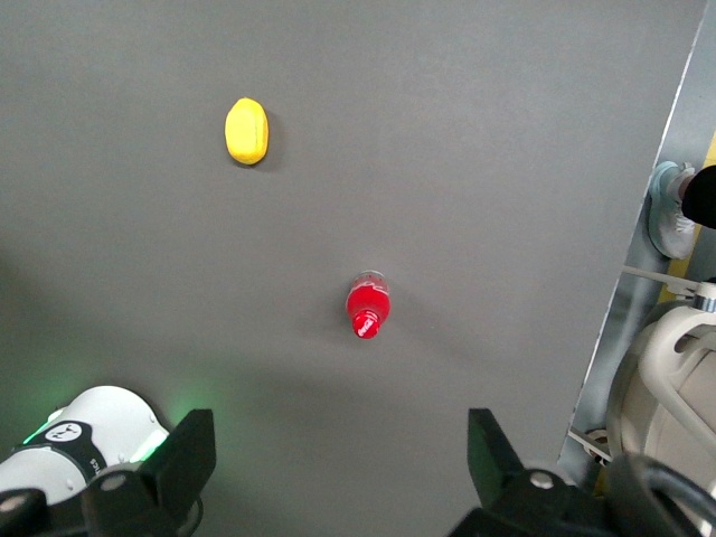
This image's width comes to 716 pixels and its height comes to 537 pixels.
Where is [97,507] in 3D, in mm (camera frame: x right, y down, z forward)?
(-56, 51, 91)

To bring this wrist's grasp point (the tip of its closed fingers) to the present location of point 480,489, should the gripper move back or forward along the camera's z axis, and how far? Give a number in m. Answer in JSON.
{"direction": "back", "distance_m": 0.037}

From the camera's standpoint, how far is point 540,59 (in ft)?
1.81

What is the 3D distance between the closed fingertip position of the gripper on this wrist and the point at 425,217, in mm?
462

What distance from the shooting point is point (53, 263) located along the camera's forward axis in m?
0.62

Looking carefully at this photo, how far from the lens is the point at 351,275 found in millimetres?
607

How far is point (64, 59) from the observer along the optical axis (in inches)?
22.51

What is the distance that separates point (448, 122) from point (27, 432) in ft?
2.57

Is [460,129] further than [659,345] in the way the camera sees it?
No

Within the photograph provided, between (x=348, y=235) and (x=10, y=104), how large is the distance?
49.4cm

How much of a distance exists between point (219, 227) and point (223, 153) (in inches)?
3.98

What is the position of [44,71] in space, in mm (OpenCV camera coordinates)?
(-430, -266, 575)

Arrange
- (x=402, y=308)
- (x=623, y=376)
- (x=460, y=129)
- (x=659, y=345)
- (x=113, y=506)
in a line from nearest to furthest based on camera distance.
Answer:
(x=113, y=506), (x=460, y=129), (x=402, y=308), (x=659, y=345), (x=623, y=376)

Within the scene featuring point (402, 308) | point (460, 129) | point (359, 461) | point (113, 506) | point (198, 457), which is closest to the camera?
point (113, 506)

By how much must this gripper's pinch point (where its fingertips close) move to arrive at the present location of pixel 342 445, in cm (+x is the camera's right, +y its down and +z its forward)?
(-2.2, 21.5, 49.6)

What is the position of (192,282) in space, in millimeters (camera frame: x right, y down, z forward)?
(-244, 20, 616)

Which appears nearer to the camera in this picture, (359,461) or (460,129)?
(460,129)

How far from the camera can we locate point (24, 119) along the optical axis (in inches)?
23.08

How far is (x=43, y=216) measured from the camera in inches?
23.92

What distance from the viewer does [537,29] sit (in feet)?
1.79

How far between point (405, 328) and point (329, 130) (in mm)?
293

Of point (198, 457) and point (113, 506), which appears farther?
point (198, 457)

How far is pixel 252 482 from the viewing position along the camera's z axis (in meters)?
0.67

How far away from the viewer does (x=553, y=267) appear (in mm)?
595

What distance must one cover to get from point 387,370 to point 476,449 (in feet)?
1.67

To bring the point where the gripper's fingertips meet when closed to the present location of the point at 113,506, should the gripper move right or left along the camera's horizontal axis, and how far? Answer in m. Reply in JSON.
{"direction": "left", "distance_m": 0.044}

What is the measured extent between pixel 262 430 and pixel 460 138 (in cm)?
51.0
